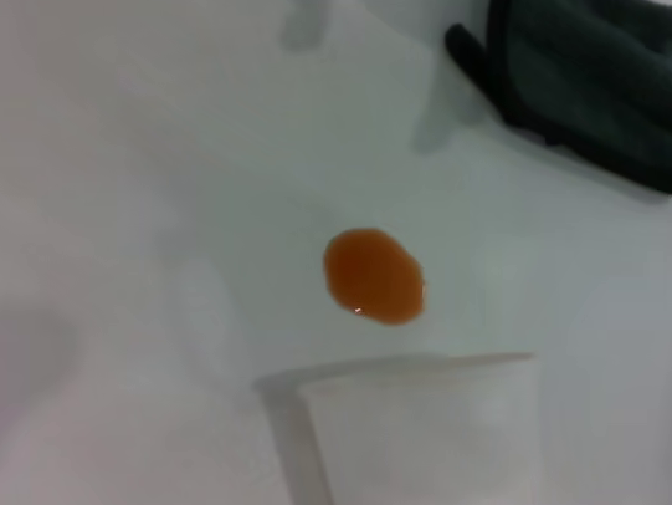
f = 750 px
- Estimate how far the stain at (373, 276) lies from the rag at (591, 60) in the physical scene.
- It comes to 13.9 cm.
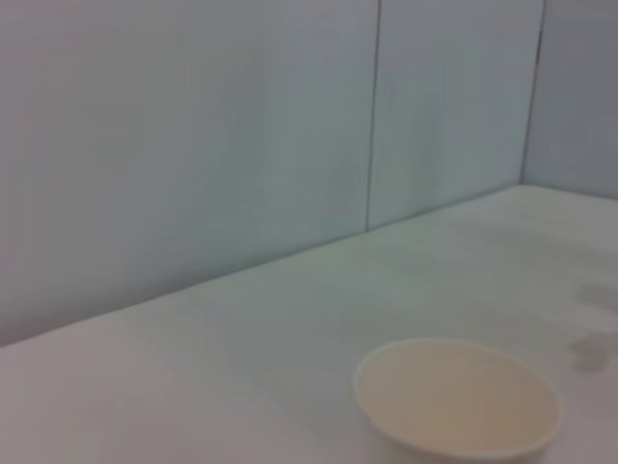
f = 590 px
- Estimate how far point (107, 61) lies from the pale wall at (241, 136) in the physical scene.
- It comes to 13.0 cm.
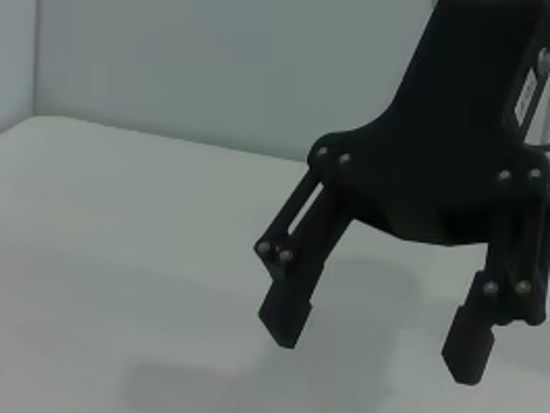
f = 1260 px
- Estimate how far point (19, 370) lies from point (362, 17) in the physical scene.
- It comes to 39.4 cm.
